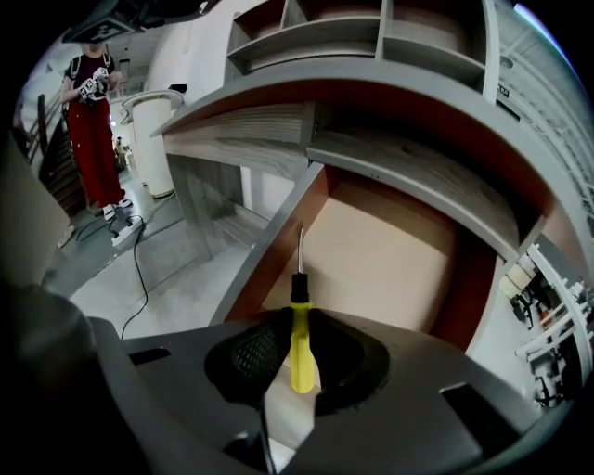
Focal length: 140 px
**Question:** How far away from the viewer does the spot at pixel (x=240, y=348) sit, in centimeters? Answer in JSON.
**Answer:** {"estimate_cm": 5.5}

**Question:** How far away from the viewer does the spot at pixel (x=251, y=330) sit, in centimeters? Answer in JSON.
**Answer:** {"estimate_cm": 6.7}

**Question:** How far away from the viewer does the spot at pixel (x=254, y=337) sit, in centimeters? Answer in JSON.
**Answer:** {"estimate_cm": 6.6}

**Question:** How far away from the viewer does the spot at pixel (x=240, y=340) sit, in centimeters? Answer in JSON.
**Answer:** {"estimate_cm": 5.8}

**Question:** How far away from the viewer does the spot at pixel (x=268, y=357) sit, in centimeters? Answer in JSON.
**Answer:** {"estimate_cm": 7.5}

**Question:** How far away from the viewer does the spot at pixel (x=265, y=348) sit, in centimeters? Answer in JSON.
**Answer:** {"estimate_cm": 7.4}

